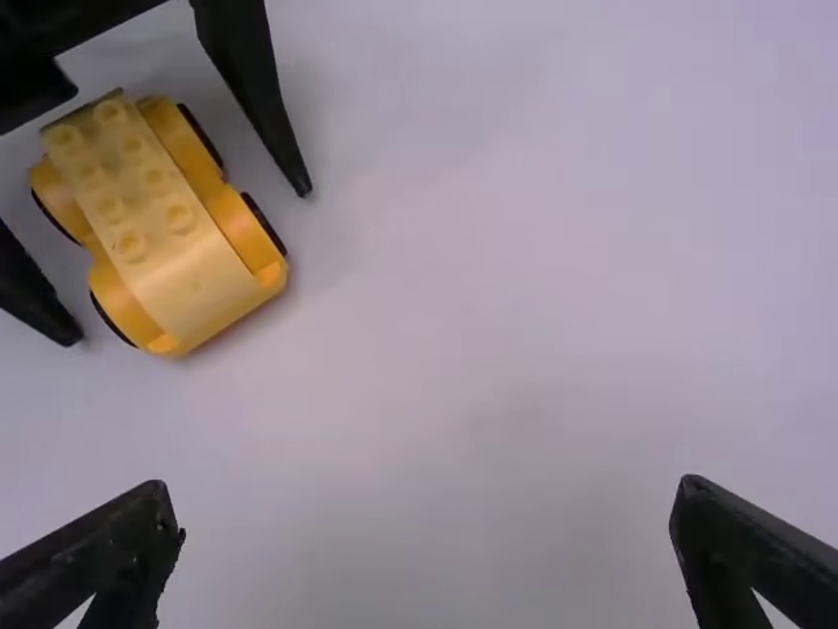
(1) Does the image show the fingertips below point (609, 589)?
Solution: No
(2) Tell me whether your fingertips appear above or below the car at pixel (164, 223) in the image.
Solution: Below
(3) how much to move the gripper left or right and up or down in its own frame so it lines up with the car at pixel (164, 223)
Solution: 8.0 centimeters to the left; 3.1 centimeters up
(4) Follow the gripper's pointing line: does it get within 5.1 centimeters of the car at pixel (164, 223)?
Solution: No
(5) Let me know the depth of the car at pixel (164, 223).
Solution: Around 15.7 centimeters
